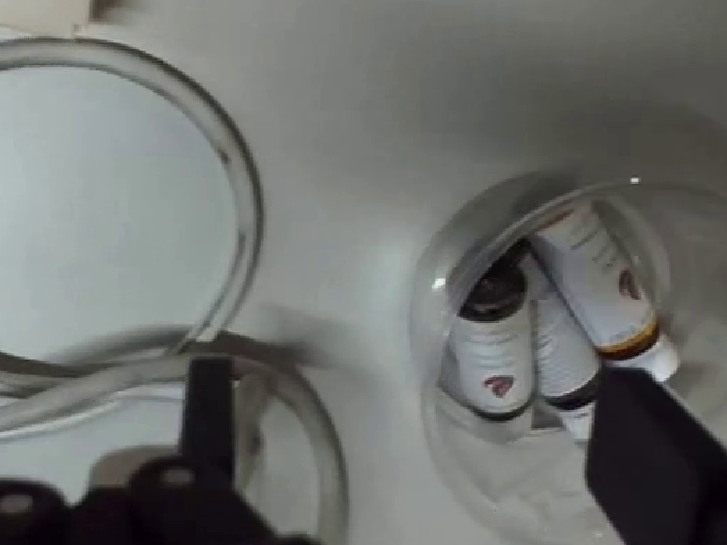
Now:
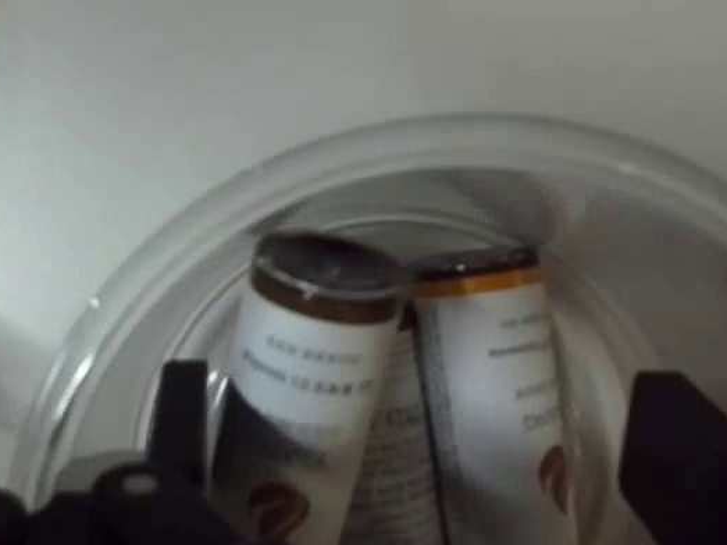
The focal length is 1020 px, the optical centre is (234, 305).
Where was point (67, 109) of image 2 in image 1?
[313, 191]
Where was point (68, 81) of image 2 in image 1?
[310, 175]
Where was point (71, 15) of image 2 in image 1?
[301, 139]
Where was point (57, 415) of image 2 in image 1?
[355, 352]
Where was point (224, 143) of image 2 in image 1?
[406, 181]
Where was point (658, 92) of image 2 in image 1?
[640, 75]
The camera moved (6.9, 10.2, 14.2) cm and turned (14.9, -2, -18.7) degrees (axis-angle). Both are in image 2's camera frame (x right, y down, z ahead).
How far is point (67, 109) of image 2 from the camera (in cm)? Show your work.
Match in image 1: (313, 191)
Lens distortion: small
Corrected for the turn = (313, 191) rotated by (-14.9, 2, 18.7) degrees = (339, 491)
Disparity in y = 491 − 109 = 382 px
Pixels from centre = 491 − 305 = 186 px
Depth = (focal length × move down − pixels from centre × move ahead) / disparity = (1020 × 10.2 − 186 × 14.2) / 382 = (10404 − 2641.2) / 382 = 7762.8 / 382 = 20.3 cm
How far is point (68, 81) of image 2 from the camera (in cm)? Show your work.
Match in image 1: (310, 175)
Lens distortion: small
Corrected for the turn = (310, 175) rotated by (-14.9, 2, 18.7) degrees = (341, 475)
Disparity in y = 475 − 81 = 394 px
Pixels from centre = 475 − 305 = 170 px
Depth = (focal length × move down − pixels from centre × move ahead) / disparity = (1020 × 10.2 − 170 × 14.2) / 394 = (10404 − 2414) / 394 = 7990 / 394 = 20.3 cm
